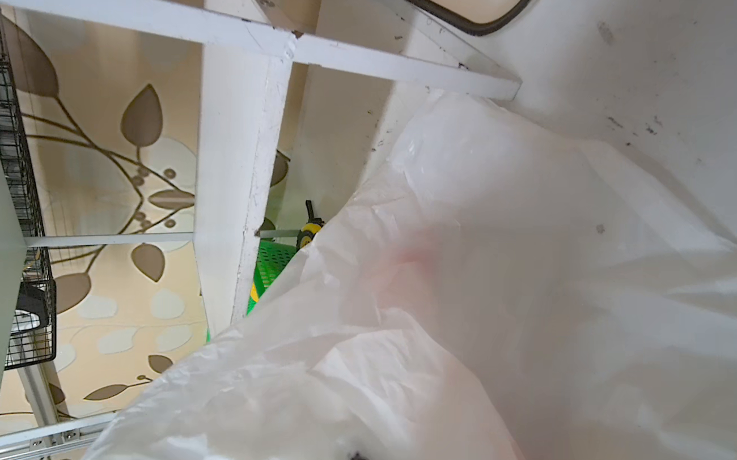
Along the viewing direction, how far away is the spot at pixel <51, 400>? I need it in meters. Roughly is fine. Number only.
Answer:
0.71
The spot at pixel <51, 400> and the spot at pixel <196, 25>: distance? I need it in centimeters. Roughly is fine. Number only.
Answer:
89
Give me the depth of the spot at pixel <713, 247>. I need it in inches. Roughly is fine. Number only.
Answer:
7
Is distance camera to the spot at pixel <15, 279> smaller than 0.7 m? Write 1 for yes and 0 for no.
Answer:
1
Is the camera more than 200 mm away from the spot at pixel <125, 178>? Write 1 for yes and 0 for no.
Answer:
1
